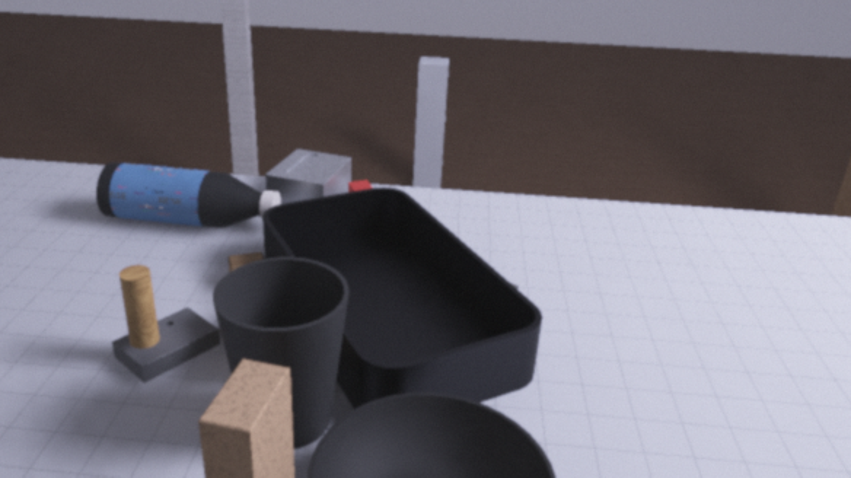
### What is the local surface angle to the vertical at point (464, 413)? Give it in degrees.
26 deg.

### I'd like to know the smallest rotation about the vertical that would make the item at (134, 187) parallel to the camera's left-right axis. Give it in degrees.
7 deg.

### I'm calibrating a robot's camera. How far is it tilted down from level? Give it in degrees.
29 deg.

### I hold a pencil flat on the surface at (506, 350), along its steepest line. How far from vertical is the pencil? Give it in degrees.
0 deg.

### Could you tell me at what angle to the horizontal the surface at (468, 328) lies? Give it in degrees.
0 deg.

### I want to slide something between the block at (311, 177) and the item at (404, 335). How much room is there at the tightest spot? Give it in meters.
0.05 m.

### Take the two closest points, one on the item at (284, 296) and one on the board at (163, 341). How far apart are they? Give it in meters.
0.07 m.

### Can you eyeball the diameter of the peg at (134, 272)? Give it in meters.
0.02 m.

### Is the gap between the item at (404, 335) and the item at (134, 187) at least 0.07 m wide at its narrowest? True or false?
False.

